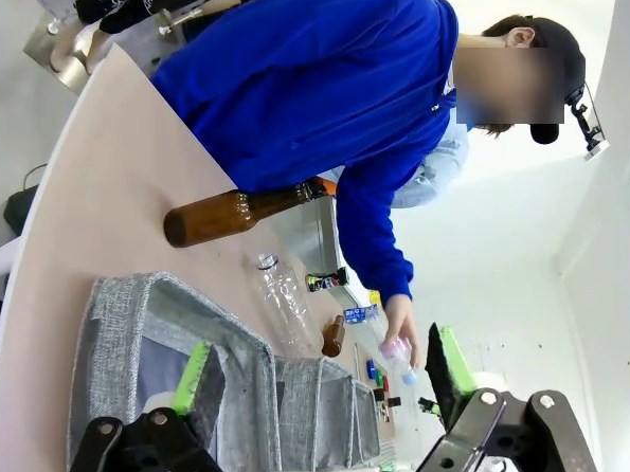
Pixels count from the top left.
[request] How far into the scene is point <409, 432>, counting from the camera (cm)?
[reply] 328.8 centimeters.
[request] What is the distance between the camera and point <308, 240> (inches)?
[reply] 90.0 inches.
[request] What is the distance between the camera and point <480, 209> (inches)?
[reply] 102.5 inches.
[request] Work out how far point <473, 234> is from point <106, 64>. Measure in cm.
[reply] 295.5 centimeters.
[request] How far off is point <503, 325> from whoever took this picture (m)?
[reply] 3.422 meters.
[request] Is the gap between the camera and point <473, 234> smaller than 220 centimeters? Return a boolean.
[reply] False
